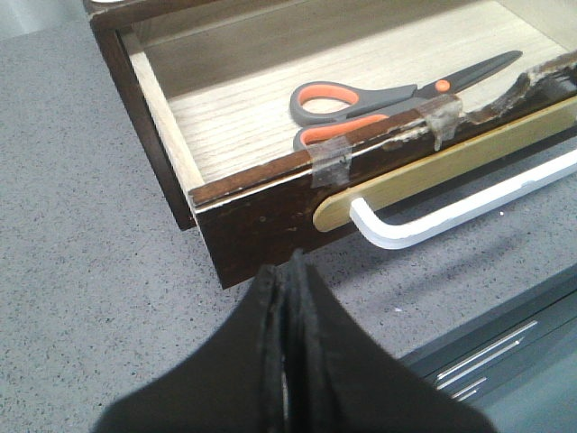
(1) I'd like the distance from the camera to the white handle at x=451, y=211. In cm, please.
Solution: 22.1
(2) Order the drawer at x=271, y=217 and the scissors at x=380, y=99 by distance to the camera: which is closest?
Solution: drawer
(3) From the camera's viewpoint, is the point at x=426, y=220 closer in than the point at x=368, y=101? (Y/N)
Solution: Y
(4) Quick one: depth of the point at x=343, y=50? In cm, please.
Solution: 35.7
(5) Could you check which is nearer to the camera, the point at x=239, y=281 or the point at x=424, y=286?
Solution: point at x=239, y=281
